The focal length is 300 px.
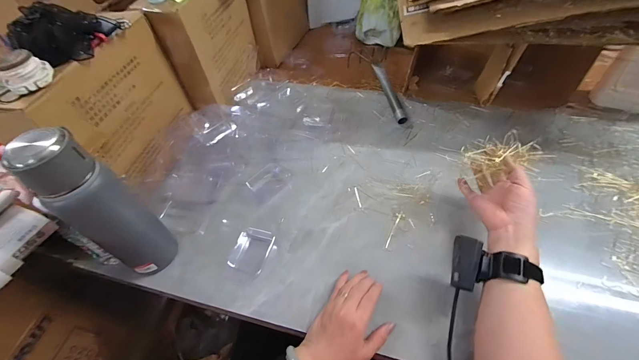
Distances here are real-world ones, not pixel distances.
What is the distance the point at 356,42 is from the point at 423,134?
1.486ft

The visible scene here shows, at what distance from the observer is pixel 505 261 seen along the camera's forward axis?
1.254 ft

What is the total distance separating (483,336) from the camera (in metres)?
0.36

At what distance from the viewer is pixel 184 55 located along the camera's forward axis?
62.1 cm

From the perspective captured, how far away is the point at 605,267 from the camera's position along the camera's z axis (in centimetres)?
46.5

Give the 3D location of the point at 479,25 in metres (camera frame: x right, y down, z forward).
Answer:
(0.277, -0.268, 0.516)

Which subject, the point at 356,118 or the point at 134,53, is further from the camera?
the point at 356,118

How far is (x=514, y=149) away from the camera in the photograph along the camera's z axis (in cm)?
47.3

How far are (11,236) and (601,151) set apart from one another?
1.03m

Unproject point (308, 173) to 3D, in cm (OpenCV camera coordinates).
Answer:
(-2.3, -1.4, 63.1)

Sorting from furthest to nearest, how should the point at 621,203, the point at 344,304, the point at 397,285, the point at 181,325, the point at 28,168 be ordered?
the point at 181,325 > the point at 621,203 > the point at 397,285 > the point at 344,304 > the point at 28,168

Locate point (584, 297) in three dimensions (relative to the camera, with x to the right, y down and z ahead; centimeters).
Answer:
(39.1, 17.3, 43.8)

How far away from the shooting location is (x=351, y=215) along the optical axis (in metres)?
0.56

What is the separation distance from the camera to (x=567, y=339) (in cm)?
41.9

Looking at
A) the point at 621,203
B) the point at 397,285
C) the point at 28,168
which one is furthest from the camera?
the point at 621,203

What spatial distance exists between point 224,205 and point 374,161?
12.78 inches

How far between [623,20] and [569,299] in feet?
1.50

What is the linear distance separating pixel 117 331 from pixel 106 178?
0.48m

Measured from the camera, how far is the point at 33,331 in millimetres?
504

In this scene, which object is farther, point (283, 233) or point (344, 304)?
point (283, 233)

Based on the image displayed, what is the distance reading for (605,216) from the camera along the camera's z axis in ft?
1.71

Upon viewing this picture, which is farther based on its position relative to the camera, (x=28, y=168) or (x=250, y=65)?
(x=250, y=65)

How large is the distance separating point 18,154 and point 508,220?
1.974ft
